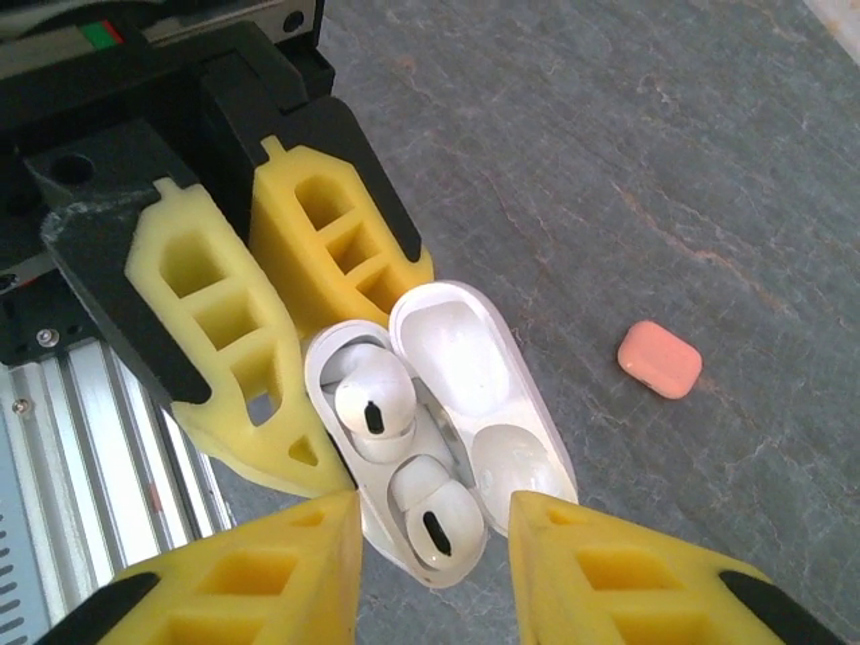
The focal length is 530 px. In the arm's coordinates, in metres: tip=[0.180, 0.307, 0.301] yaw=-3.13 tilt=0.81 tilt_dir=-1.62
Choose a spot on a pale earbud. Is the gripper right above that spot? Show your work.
Pale earbud: at (446, 530)
Where the gripper would land: (432, 515)
Error right in the picture ≈ 0.003 m
Error up in the picture ≈ -0.003 m
Picture right, in the arm's axes = (cos(yaw), sin(yaw)) = (cos(-3.13), sin(-3.13)) = (-1.000, -0.012)
Picture up, in the arm's axes = (-sin(yaw), cos(yaw)) = (0.012, -1.000)
Move = error right × picture right + error up × picture up = 0.003 × (-1.000, -0.012) + (-0.003) × (0.012, -1.000) = (-0.003, 0.003) m
Goal = tip + move = (0.180, 0.307) + (-0.003, 0.003) = (0.177, 0.310) m
Length of the move = √((-0.003)² + 0.003²) = 0.004 m
Lined up (within 0.02 m)? 0.004 < 0.02, so yes
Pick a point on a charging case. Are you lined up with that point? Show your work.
Charging case: at (485, 423)
Where the gripper would land: (432, 515)
Error right in the picture ≈ 0.009 m
Error up in the picture ≈ 0.017 m
Picture right, in the arm's axes = (cos(yaw), sin(yaw)) = (cos(-3.13), sin(-3.13)) = (-1.000, -0.012)
Picture up, in the arm's axes = (-sin(yaw), cos(yaw)) = (0.012, -1.000)
Move = error right × picture right + error up × picture up = 0.009 × (-1.000, -0.012) + 0.017 × (0.012, -1.000) = (-0.009, -0.017) m
Goal = tip + move = (0.180, 0.307) + (-0.009, -0.017) = (0.171, 0.290) m
Length of the move = √((-0.009)² + (-0.017)²) = 0.019 m
Lined up (within 0.02 m)? 0.019 < 0.02, so yes
